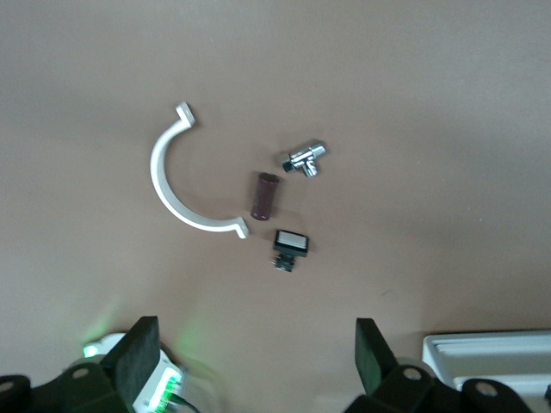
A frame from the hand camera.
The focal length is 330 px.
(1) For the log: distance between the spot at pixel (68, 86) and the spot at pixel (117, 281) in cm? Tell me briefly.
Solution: Roughly 32.0 centimetres.
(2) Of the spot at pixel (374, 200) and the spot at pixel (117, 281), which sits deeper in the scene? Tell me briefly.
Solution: Looks like the spot at pixel (117, 281).
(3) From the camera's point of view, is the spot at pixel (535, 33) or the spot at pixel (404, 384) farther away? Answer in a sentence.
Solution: The more distant is the spot at pixel (535, 33).
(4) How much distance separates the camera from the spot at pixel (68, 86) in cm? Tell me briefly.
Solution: About 43.4 centimetres.
